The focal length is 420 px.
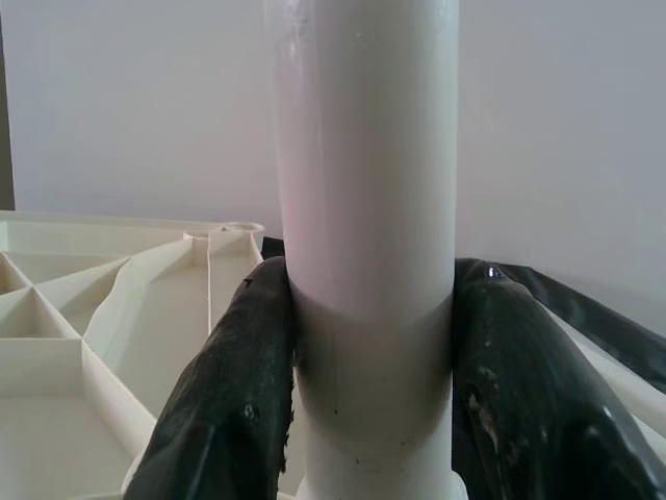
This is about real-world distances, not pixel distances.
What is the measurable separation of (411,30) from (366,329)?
0.050m

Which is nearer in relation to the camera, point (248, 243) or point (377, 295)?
point (377, 295)

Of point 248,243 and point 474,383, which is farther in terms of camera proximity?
point 248,243

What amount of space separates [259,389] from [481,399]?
0.111ft

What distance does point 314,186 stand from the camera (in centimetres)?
7.2

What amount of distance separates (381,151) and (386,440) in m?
0.055

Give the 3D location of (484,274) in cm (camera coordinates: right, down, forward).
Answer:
(2.8, 0.5, 7.8)

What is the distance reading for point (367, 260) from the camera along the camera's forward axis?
72 millimetres

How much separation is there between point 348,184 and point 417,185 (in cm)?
1.2

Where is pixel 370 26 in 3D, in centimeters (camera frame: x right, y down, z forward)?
(0.6, -3.3, 6.4)

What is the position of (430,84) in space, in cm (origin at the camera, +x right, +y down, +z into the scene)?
(1.6, -2.6, 6.9)

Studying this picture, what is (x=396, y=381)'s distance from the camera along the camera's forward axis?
7.8 centimetres

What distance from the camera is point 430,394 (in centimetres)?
8.2

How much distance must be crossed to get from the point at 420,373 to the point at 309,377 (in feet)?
0.072

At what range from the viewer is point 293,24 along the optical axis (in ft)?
0.221

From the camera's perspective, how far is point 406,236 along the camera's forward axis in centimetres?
7.2

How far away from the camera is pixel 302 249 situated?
0.253 feet

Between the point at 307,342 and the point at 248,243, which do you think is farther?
the point at 248,243

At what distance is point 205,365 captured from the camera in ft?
0.201

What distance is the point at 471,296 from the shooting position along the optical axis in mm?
75

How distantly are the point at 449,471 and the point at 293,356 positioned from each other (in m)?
0.045
